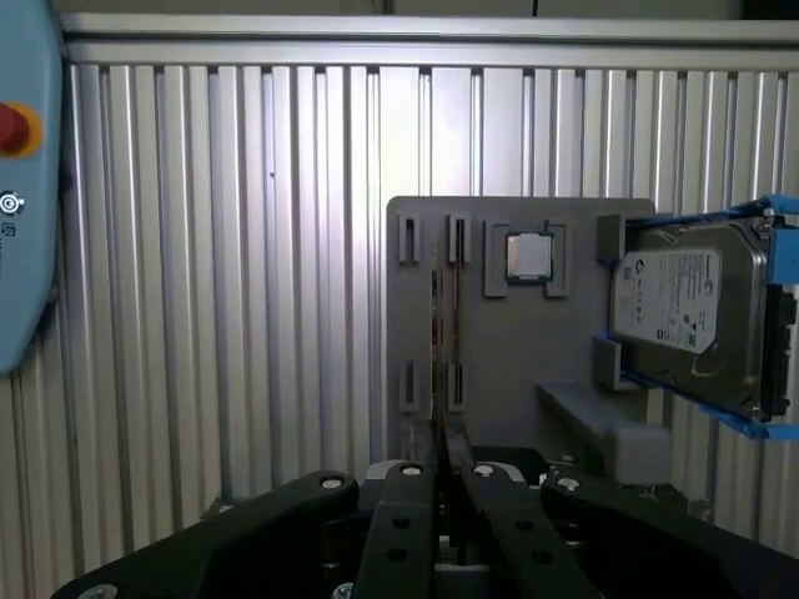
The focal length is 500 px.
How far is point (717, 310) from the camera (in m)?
0.260
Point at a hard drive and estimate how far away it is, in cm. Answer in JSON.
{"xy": [700, 321], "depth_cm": 27.3}
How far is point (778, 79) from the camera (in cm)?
37.8
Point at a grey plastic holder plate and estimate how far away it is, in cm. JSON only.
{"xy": [528, 336], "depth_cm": 37.8}
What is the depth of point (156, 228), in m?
0.370
